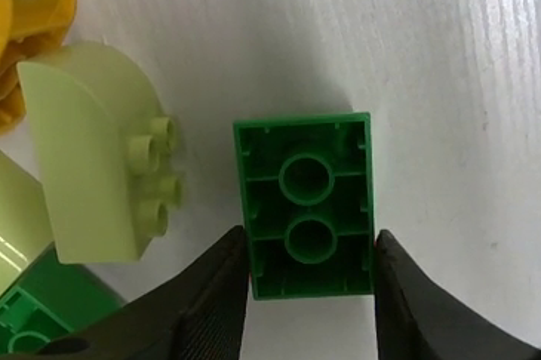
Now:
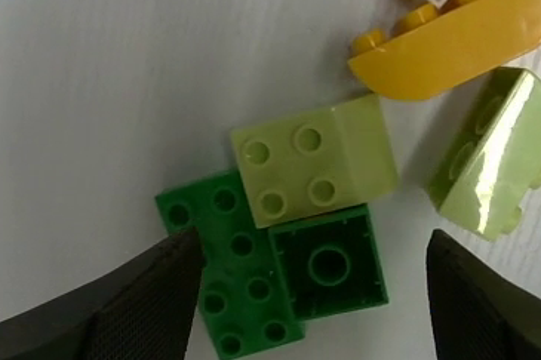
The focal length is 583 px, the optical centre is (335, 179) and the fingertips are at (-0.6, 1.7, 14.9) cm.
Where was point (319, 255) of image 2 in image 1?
[21, 344]
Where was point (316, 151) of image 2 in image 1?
out of view
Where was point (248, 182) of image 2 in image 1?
out of view
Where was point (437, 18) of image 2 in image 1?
out of view
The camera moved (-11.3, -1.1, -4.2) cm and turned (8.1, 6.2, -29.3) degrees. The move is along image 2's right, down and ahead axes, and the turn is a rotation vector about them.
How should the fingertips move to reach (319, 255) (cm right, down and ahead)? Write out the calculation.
Same point in image 1: (21, 344)
Lens distortion: small
Corrected for the turn = (21, 344) rotated by (-8.1, -6.2, 29.3) degrees = (-144, 234)
Disparity in x = -144 - 319 = -463 px
Pixels from centre = -144 - 335 = -479 px
Depth = (focal length * move right - pixels from centre * move ahead) / disparity = (583 * (-11.3) - (-479) * (-4.2)) / (-463) = (-6587.9 - 2011.8) / (-463) = -8599.7 / (-463) = 18.6 cm
Right of the camera = (x - centre x) * depth / focal length = (319 - 335) * 18.6 / 583 = -0.5 cm
Down from the camera = (y - centre y) * depth / focal length = (255 - 179) * 18.6 / 583 = 2.4 cm
From the fingertips = (right, down, depth) - fingertips = (-0.5, 2.4, 18.6) - (-0.6, 1.7, 14.9) = (0.1, 0.7, 3.7) cm
Between the fingers? no
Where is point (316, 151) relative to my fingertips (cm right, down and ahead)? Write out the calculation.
Same point in image 1: out of view, so can't triangulate
Depth by eye ~ 17.4 cm
Right of the camera = (x - centre x) * depth / focal length = (316 - 335) * 17.4 / 583 = -0.6 cm
Down from the camera = (y - centre y) * depth / focal length = (151 - 179) * 17.4 / 583 = -0.8 cm
From the fingertips = (right, down, depth) - fingertips = (-0.6, -0.8, 17.4) - (-0.6, 1.7, 14.9) = (0.0, -2.5, 2.5) cm
Between the fingers? no
